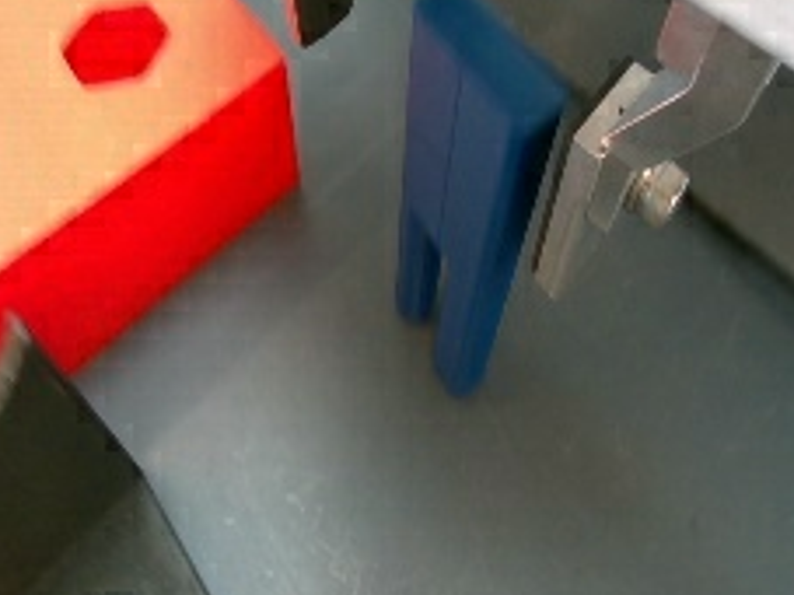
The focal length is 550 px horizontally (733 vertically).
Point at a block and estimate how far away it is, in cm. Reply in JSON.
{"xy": [484, 110], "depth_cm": 11.3}
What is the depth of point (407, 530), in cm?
16.8
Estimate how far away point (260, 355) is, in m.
0.192
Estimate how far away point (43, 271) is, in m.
0.157
